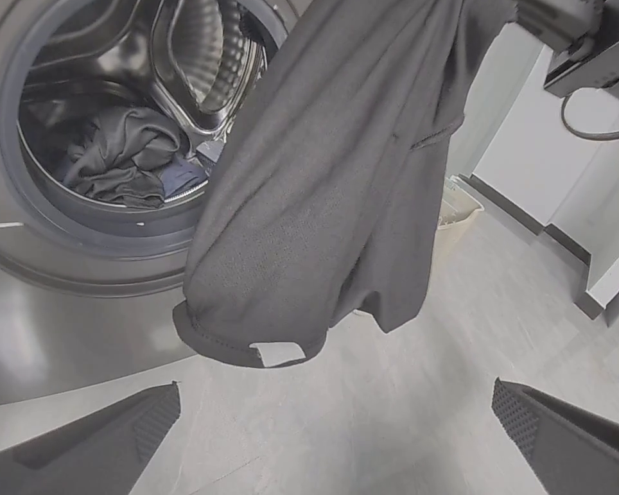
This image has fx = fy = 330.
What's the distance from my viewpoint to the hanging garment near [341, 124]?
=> 15.4 centimetres or so.
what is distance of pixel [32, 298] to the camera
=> Around 32.7 centimetres.
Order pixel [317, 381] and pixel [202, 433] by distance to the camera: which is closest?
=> Pixel [202, 433] is nearer.
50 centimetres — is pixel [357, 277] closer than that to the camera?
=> yes
